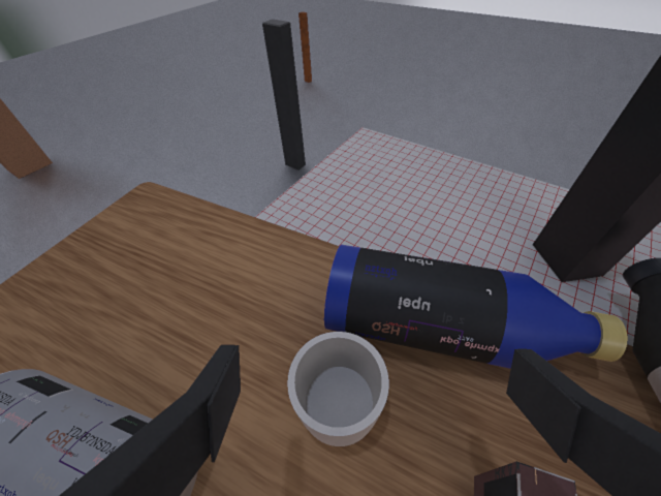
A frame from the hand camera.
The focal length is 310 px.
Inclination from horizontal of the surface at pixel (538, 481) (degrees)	0
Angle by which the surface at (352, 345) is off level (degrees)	87
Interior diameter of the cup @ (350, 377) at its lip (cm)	5
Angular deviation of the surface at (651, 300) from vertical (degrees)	16
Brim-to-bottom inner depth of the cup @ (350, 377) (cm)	4
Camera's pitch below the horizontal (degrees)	49
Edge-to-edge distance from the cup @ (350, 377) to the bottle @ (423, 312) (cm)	1
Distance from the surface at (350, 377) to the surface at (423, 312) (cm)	7
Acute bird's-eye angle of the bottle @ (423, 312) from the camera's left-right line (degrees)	14
